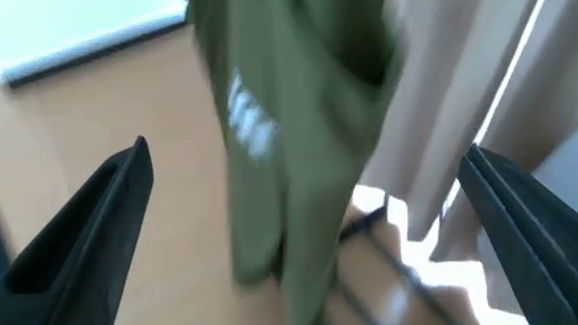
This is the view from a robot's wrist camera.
depth of point (460, 258) (metres): 1.16
depth diff point (210, 157) - point (429, 98) (metres): 0.46
point (176, 247) observed depth (metres): 1.23
camera depth of point (12, 98) (metres): 1.68
